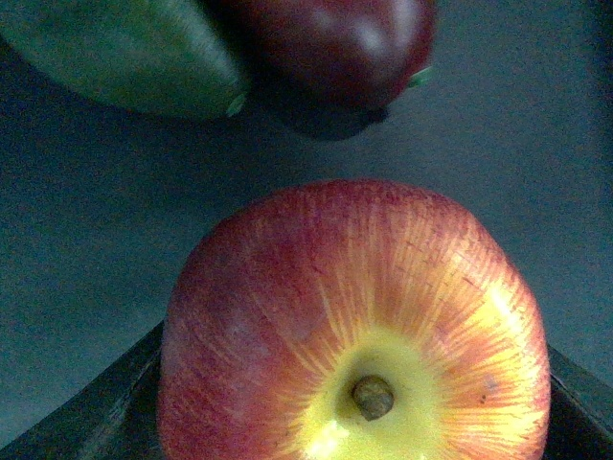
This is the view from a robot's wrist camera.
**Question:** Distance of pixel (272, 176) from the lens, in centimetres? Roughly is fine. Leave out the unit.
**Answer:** 17

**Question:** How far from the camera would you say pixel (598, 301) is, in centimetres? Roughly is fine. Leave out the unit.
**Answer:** 18

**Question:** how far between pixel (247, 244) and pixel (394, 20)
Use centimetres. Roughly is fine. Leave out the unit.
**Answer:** 9

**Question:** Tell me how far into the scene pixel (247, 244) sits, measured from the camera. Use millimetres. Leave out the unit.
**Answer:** 63

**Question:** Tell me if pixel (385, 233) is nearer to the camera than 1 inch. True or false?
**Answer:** False

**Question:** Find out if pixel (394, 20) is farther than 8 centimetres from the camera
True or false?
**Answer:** True

